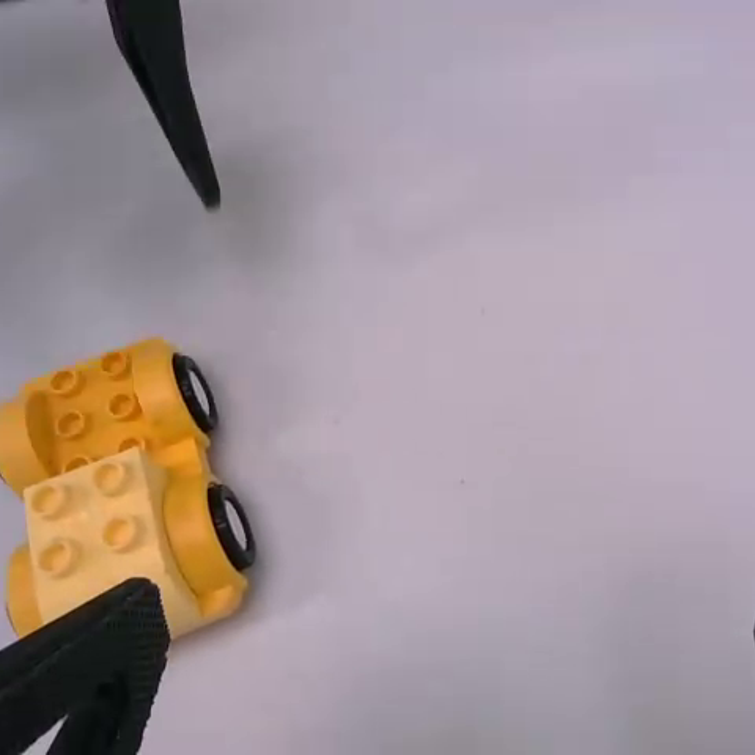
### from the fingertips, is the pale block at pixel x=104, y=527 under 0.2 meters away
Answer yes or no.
yes

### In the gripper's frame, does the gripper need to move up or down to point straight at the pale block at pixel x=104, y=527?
down

